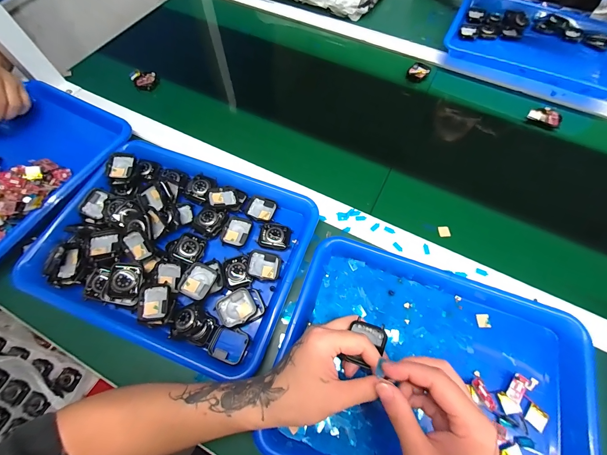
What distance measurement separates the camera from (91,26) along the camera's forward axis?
1.00 metres

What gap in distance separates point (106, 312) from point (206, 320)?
12.9cm

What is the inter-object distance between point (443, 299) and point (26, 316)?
0.62 meters

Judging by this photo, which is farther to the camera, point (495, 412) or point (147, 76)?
point (147, 76)

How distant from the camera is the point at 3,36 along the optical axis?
42.0 cm

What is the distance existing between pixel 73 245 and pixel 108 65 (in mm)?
485

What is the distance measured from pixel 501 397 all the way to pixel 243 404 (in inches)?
11.14

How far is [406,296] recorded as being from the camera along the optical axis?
357 millimetres

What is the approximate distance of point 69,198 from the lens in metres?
0.40

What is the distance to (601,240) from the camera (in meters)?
1.02

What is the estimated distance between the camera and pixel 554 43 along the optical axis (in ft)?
1.84

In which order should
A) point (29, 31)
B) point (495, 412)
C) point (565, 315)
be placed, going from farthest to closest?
point (29, 31)
point (565, 315)
point (495, 412)

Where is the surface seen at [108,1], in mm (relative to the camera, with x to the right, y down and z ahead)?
(-722, -836, 1018)

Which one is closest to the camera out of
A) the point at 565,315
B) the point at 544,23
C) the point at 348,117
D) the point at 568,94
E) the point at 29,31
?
the point at 565,315

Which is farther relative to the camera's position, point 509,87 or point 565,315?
point 509,87

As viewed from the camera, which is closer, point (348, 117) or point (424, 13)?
point (424, 13)

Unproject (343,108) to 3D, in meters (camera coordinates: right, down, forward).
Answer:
(0.173, -0.519, 1.197)

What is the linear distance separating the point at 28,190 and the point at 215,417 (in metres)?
0.41

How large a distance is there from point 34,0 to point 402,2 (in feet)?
3.43

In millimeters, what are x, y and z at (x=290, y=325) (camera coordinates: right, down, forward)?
(-15, 114, 324)

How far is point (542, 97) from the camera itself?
1.747 feet

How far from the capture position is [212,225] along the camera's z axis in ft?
1.26

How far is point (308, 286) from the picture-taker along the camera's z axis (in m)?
0.34
